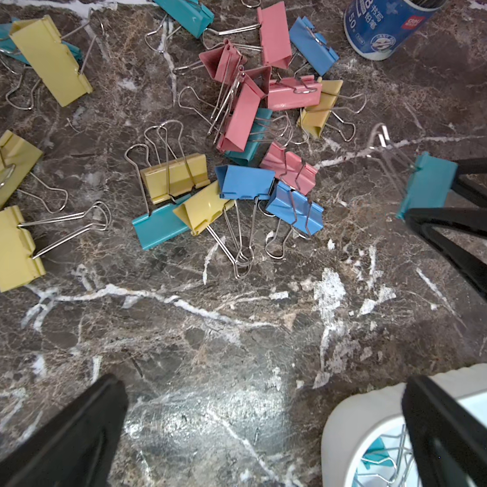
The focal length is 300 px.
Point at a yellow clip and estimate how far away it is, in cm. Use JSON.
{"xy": [34, 35], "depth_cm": 19.4}
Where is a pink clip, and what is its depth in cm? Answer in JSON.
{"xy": [275, 37], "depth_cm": 27.3}
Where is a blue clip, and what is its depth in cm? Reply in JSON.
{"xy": [307, 39], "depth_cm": 28.4}
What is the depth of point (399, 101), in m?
0.321
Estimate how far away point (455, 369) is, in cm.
31.3
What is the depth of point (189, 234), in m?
0.255
